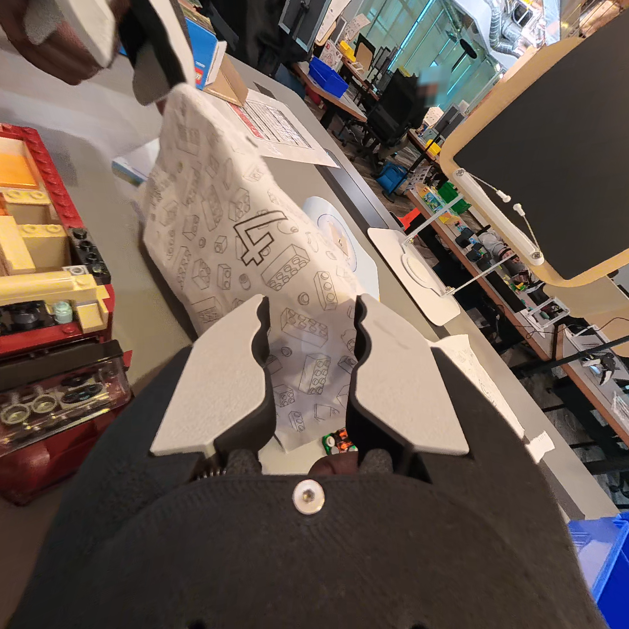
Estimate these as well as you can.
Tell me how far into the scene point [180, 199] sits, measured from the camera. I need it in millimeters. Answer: approx. 181 millimetres
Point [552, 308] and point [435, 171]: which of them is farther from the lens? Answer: point [435, 171]
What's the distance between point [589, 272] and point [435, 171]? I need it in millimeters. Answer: approx. 5103 millimetres
